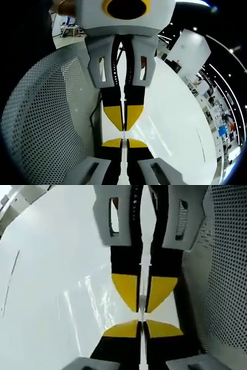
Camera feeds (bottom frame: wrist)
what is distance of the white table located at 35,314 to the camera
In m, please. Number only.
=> 0.334
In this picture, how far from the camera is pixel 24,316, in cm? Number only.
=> 35.5
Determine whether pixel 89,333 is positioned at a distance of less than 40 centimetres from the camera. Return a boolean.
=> True
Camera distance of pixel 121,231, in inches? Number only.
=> 4.3
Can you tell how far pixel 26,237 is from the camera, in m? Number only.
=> 0.565
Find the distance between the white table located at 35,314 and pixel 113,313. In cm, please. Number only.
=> 23.2
